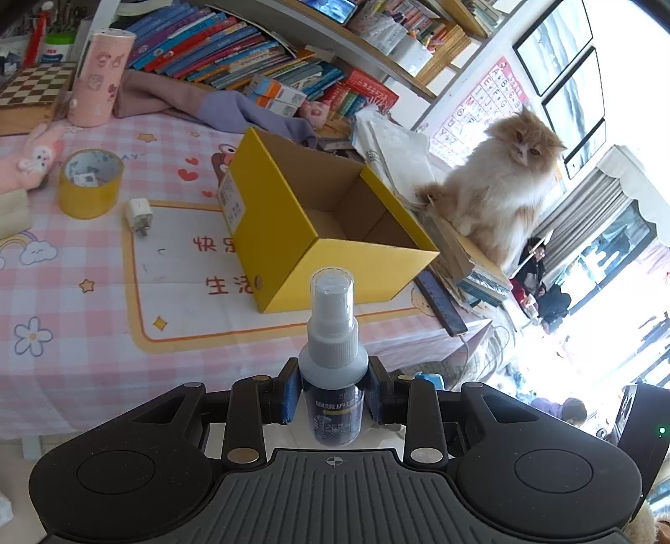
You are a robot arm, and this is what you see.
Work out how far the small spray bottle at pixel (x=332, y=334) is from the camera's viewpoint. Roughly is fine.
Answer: About 4 in
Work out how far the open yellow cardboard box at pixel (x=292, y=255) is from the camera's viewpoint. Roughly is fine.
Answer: About 11 in
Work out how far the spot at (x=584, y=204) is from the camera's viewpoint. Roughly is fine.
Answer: About 108 in
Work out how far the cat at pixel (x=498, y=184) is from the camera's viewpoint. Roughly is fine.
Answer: About 22 in
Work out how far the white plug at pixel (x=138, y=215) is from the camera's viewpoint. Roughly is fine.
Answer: About 11 in
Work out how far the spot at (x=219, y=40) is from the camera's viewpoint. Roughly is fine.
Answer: About 20 in
